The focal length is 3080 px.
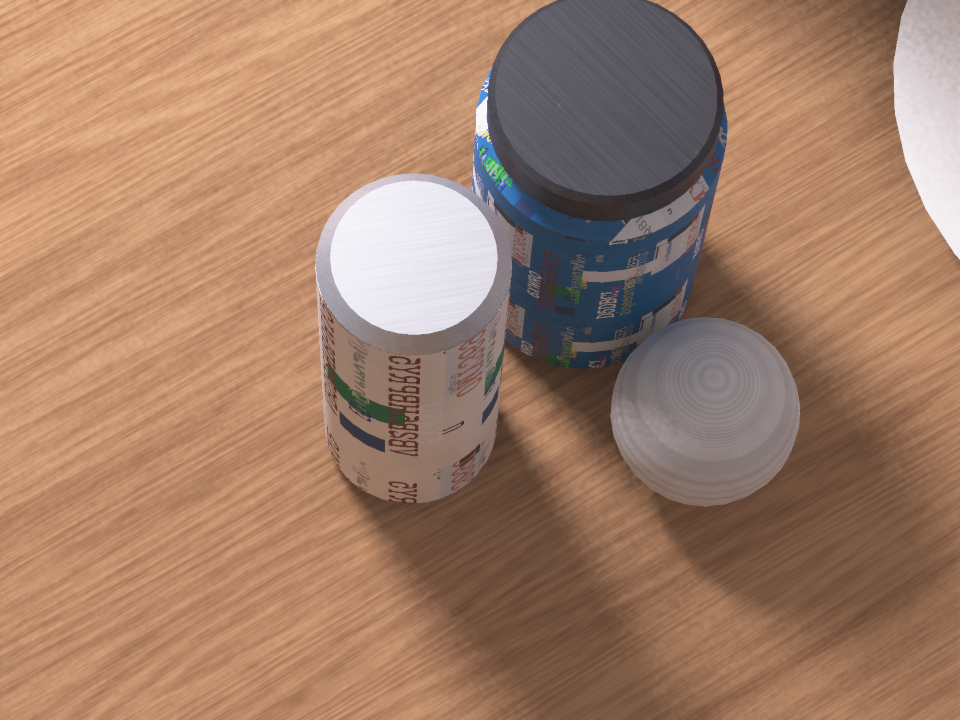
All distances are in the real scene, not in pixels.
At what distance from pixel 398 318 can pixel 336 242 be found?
0.028 meters

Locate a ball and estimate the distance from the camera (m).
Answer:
(705, 411), 0.899 m

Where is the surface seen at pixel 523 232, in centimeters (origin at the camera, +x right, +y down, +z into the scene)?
(1.2, -3.6, 87.6)

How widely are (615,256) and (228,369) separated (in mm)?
148

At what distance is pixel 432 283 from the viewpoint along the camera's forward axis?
826 mm

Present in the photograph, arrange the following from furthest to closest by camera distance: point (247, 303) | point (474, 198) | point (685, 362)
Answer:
point (247, 303), point (685, 362), point (474, 198)

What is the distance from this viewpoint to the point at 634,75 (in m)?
0.859

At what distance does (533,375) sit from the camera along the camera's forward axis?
96.0cm

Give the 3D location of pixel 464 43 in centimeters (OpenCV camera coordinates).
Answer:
(-0.5, -10.3, 100.1)

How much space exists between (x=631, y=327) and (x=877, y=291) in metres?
0.092

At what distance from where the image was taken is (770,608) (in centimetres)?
93.5

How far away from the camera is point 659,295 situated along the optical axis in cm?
91.7

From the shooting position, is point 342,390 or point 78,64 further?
point 78,64

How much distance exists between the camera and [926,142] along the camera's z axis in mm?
978

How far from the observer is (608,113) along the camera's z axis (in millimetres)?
855

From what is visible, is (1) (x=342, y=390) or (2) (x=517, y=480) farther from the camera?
(2) (x=517, y=480)

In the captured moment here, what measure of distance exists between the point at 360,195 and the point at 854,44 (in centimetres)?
23.7

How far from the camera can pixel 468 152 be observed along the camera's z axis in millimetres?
987
